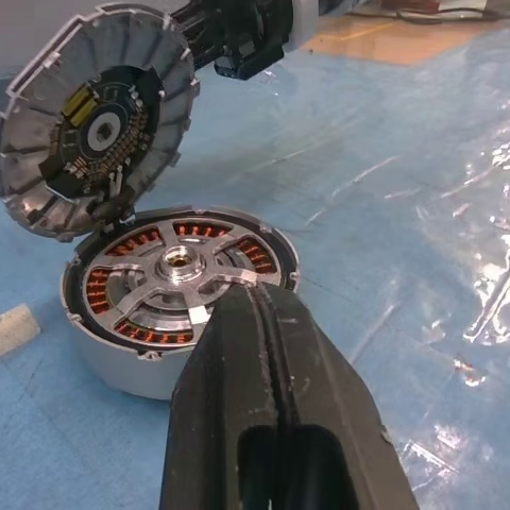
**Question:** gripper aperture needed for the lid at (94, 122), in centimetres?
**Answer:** ~9.0 cm

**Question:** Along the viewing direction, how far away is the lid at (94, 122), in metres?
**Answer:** ~0.152 m

